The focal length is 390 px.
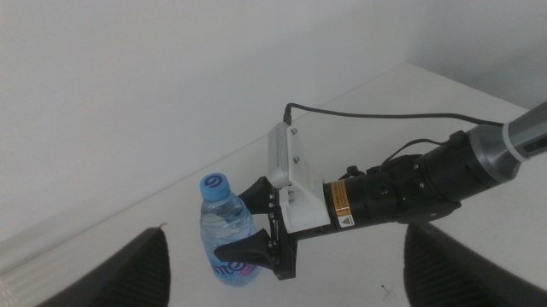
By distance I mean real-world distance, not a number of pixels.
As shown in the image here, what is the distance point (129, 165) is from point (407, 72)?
2.031 ft

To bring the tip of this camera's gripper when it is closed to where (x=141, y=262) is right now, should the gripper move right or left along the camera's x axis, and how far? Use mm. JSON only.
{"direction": "left", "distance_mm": 38}

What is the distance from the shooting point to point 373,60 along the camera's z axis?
0.832 metres

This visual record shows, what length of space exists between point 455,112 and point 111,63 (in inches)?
23.66

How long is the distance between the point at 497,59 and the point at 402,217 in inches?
27.54

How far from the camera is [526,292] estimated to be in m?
0.075

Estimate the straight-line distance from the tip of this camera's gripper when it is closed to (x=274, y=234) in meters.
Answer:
0.306

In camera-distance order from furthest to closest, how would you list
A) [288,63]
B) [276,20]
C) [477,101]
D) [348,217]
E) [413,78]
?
[413,78]
[477,101]
[288,63]
[276,20]
[348,217]

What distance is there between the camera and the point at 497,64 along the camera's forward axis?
0.900 meters

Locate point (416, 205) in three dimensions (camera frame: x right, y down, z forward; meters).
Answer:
(0.133, 0.048, 0.372)

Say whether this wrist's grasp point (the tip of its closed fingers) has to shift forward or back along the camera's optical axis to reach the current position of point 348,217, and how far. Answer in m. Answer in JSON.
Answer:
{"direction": "forward", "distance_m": 0.269}

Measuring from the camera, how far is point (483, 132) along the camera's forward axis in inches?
13.35

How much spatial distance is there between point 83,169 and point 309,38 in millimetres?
432

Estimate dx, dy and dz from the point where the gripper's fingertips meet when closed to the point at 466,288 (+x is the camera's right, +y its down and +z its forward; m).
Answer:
(0.037, 0.000, -0.035)

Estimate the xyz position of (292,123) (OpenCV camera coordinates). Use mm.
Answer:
(30, -66, 780)

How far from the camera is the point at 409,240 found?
11.2cm

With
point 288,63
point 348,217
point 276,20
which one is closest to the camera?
point 348,217

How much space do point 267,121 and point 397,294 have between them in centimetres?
39.2

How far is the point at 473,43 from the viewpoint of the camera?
0.922 meters

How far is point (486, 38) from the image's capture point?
89.1 cm

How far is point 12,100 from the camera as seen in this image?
470 millimetres

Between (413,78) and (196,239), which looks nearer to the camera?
(196,239)

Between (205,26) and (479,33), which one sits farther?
(479,33)

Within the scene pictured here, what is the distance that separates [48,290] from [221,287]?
0.252 meters

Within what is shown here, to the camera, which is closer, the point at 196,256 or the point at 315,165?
the point at 196,256

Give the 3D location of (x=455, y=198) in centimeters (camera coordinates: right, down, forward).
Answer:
(16.3, 3.9, 35.7)

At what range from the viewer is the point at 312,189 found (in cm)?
37.7
